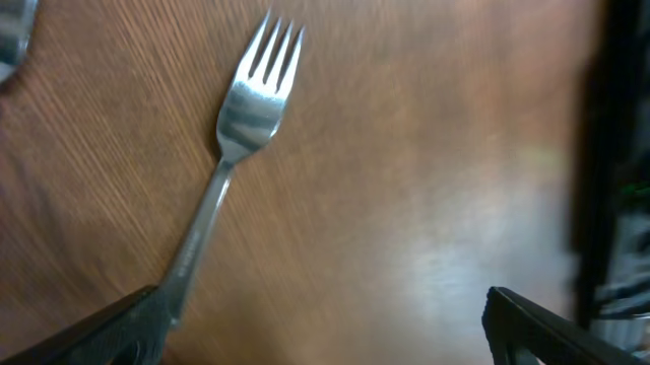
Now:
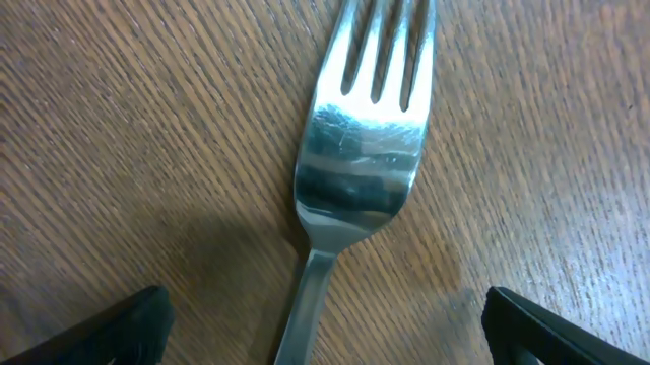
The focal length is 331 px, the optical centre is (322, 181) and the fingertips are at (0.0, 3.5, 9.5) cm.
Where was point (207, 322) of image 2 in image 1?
[151, 198]
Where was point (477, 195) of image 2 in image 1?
[315, 146]
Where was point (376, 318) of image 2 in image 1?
[253, 210]
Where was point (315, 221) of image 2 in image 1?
[225, 142]
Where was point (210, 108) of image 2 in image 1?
[174, 72]
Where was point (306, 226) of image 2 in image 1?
[220, 144]
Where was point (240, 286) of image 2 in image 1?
[175, 177]
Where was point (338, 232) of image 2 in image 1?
[237, 150]
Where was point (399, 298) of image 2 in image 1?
[268, 201]
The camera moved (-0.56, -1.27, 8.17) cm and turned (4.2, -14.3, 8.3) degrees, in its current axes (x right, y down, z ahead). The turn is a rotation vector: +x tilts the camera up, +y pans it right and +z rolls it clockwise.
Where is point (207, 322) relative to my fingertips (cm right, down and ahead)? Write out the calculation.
In image 1: (151, 198)
Lens distortion: small
With the camera's turn undone = (151, 198) rotated by (-4.2, 14.3, -8.3) degrees = (250, 237)
Shift in y = 237 - 322 = -85 px
Pixels from centre = 237 - 181 = 56 px
Depth = (focal length * move down - pixels from centre * move ahead) / shift = (331 * (-1.27) - 56 * 8.17) / (-85) = (-420.37 - 457.52) / (-85) = -877.89 / (-85) = 10.3 cm
Right of the camera = (x - centre x) * depth / focal length = (207 - 322) * 10.3 / 331 = -3.6 cm
Down from the camera = (y - centre y) * depth / focal length = (322 - 181) * 10.3 / 331 = 4.4 cm
From the fingertips = (right, down, depth) - fingertips = (-3.6, 4.4, 10.3) - (0.0, 3.5, 9.5) = (-3.6, 0.9, 0.8) cm
If I closed now, would that point be between the fingertips? maybe
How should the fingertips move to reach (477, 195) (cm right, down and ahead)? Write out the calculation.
In image 1: (315, 146)
Lens distortion: small
With the camera's turn undone = (315, 146) rotated by (-4.2, 14.3, -8.3) degrees = (395, 165)
Shift in x = 395 - 477 = -82 px
Pixels from centre = 395 - 322 = 73 px
Depth = (focal length * move right - pixels from centre * move ahead) / shift = (331 * (-0.56) - 73 * 8.17) / (-82) = (-185.36 - 596.41) / (-82) = -781.77 / (-82) = 9.5 cm
Right of the camera = (x - centre x) * depth / focal length = (477 - 322) * 9.5 / 331 = 4.4 cm
Down from the camera = (y - centre y) * depth / focal length = (195 - 181) * 9.5 / 331 = 0.4 cm
From the fingertips = (right, down, depth) - fingertips = (4.4, 0.4, 9.5) - (0.0, 3.5, 9.5) = (4.4, -3.1, 0.0) cm
If I closed now, would that point be between the fingertips? no
